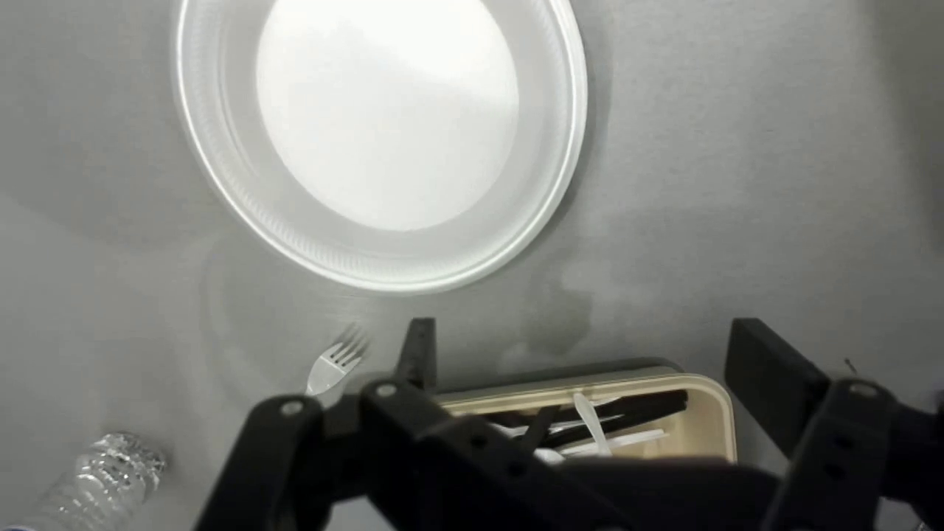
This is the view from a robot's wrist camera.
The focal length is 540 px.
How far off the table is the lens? 30.8 cm
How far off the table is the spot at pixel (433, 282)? 2.2 cm
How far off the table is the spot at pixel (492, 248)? 2.0 cm
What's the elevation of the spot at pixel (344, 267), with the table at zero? 2.0 cm
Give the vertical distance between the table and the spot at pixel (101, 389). 0.0 cm
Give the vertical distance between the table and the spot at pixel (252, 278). 0.0 cm
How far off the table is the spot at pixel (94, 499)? 5.2 cm
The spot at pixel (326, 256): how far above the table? 1.8 cm
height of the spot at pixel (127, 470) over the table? 2.5 cm
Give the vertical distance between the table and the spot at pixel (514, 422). 2.3 cm
